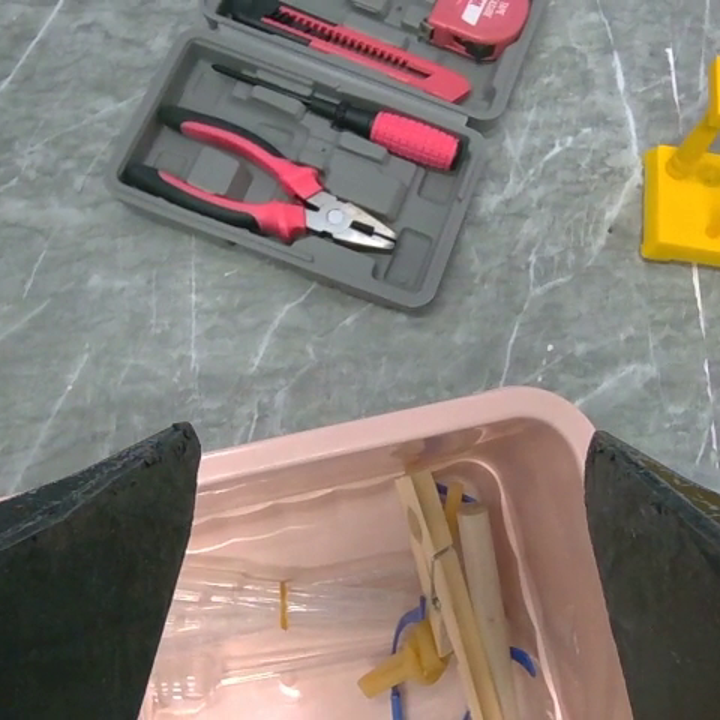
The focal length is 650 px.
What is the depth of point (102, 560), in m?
0.102
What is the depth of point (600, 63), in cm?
44.5
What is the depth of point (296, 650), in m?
0.339
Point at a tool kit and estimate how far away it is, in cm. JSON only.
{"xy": [302, 149], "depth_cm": 39.3}
